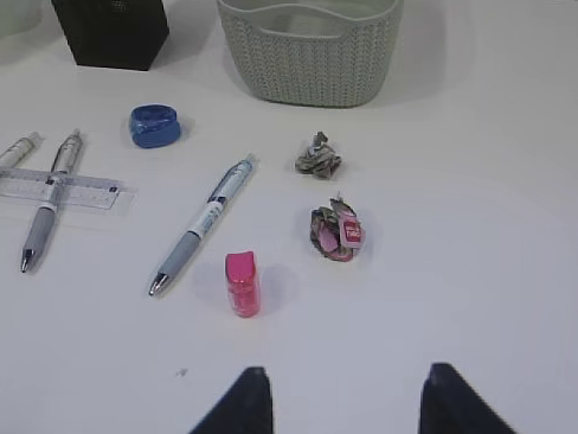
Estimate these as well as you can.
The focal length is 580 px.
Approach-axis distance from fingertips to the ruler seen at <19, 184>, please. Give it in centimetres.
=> about 34.4 cm
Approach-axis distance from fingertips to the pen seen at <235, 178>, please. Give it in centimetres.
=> about 34.9 cm
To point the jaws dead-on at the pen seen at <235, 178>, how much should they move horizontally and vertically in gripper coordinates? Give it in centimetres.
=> 8.0 cm left, then 5.9 cm down
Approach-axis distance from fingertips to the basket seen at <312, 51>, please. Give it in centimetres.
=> about 40.1 cm
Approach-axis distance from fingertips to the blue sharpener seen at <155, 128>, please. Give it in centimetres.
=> about 38.7 cm
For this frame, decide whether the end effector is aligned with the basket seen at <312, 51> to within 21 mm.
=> no
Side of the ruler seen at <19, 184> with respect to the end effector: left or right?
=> left
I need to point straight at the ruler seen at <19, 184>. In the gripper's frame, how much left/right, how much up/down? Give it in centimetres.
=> 24.4 cm left, then 6.1 cm down
